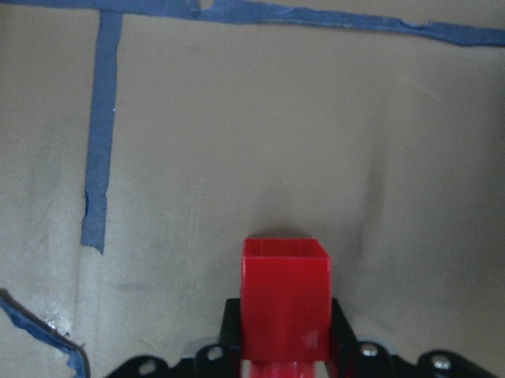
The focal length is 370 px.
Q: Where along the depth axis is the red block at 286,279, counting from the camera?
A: roughly 12.6cm
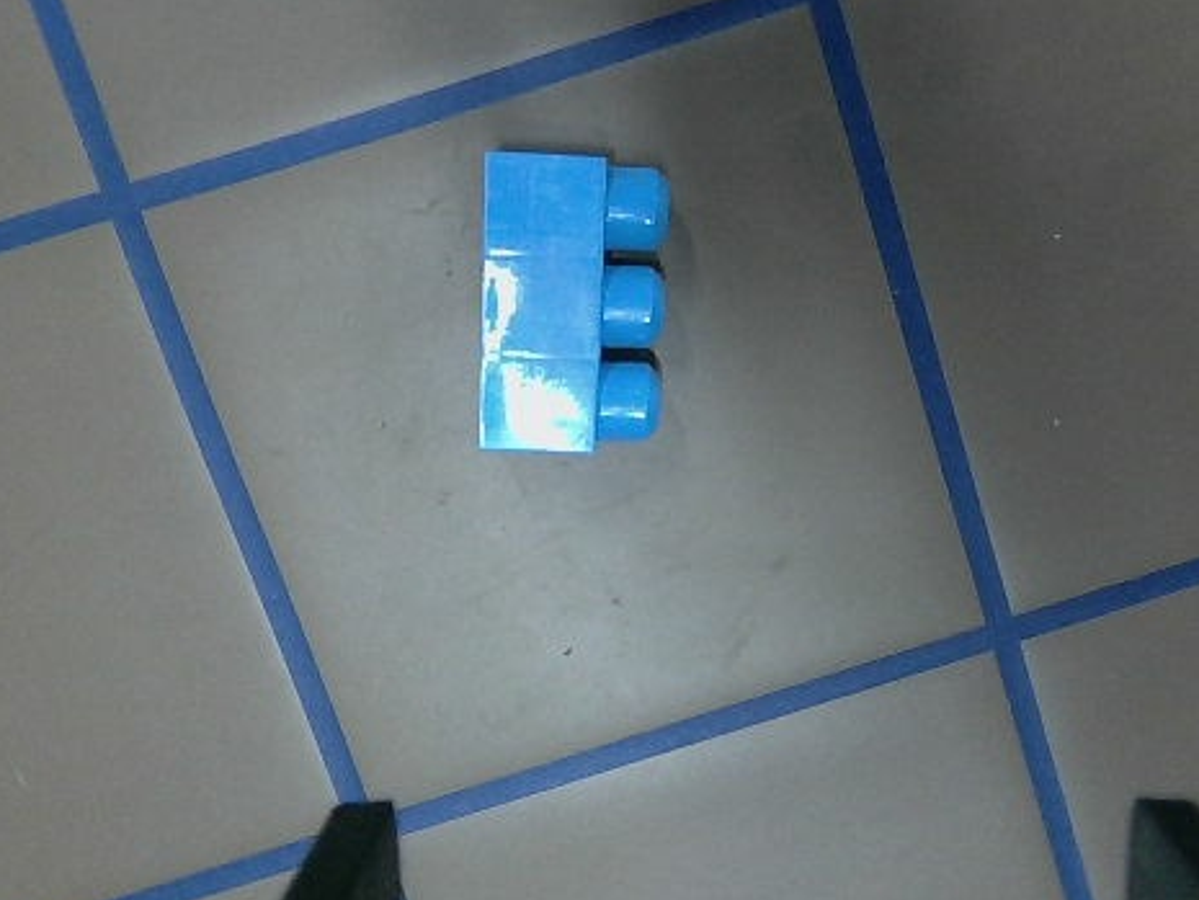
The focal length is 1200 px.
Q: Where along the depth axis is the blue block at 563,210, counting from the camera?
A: roughly 36.7cm
